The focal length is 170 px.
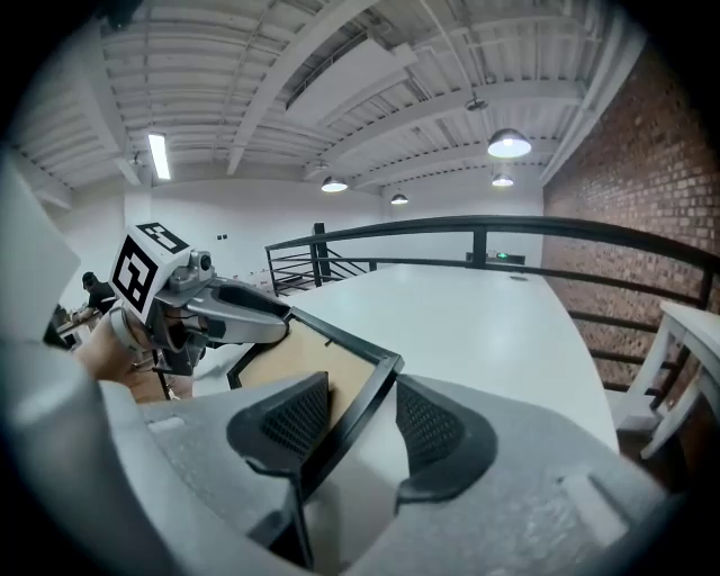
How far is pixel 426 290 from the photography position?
1.387 ft

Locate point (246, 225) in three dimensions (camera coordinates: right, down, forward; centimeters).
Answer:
(-252.5, -138.9, 318.3)

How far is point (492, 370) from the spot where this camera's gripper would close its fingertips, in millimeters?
155

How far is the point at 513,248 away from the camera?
4.221m

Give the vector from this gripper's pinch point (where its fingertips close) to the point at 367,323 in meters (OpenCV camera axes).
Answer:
(0.016, 0.006, 0.179)

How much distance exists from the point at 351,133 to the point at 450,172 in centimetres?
370.4

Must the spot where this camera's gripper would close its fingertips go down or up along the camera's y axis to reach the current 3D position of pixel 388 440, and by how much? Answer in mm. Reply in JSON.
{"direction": "down", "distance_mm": 57}

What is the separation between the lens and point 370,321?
0.959ft

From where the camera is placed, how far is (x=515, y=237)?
4074 mm

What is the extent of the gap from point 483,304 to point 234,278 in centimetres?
414.7

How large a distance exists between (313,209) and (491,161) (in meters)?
5.246

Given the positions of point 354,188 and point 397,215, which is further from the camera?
point 397,215

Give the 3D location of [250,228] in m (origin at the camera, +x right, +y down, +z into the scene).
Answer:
(-2.476, -1.329, 3.253)

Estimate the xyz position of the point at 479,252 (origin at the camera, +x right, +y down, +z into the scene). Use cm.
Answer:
(55.0, -17.1, 69.6)

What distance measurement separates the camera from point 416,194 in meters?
5.375

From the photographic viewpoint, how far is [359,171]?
14.887 ft

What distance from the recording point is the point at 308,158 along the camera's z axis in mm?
3363

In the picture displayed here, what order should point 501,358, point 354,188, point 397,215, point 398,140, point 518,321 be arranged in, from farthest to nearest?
point 397,215 → point 354,188 → point 398,140 → point 518,321 → point 501,358

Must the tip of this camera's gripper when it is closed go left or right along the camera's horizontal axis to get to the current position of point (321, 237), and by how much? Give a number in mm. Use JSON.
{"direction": "left", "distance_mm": 351}

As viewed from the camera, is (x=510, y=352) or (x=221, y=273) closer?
(x=510, y=352)

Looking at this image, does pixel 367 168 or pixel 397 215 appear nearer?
pixel 367 168

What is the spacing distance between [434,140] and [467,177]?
7.339ft

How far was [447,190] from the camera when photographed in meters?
4.784

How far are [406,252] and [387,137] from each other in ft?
11.991

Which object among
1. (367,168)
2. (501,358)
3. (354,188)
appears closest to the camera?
(501,358)

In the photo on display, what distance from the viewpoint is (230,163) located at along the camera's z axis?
2.281 m

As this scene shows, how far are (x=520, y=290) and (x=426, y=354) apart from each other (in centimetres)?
36.2
